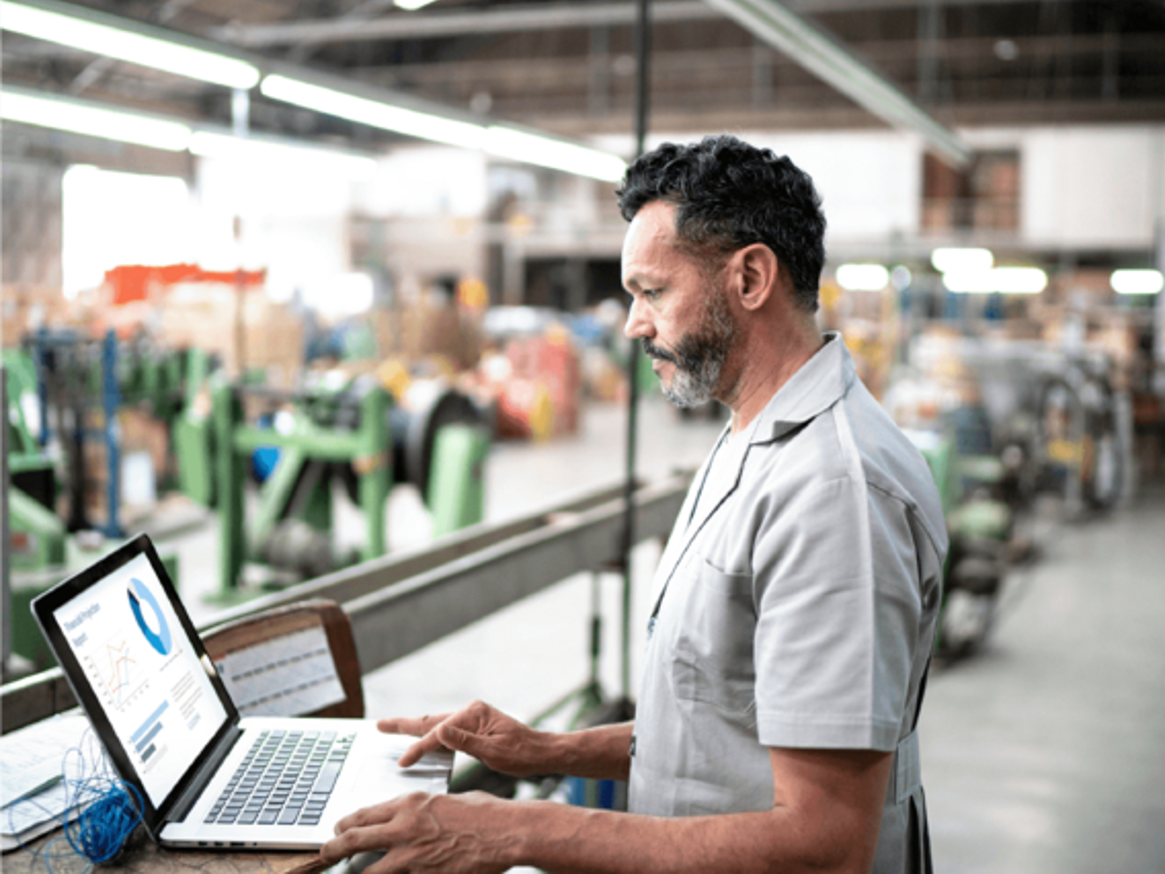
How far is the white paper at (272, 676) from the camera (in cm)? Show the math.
Endpoints: (230, 695), (334, 661)
True size ≈ 17.9 cm
Size in the image = √((334 - 230)² + (695 - 661)²) = 109 px
Focal length ≈ 1090 px
Depth = focal length · true size / size in the image = 1090 · 17.9 / 109 = 179.0 cm
